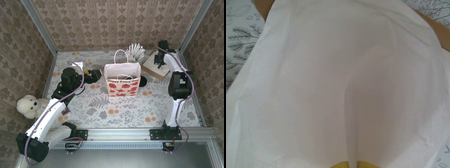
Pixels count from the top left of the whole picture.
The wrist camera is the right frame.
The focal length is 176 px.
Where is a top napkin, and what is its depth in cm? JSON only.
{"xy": [340, 77], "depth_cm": 15.2}
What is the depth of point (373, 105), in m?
0.15
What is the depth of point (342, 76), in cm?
15.2
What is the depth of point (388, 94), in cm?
15.1
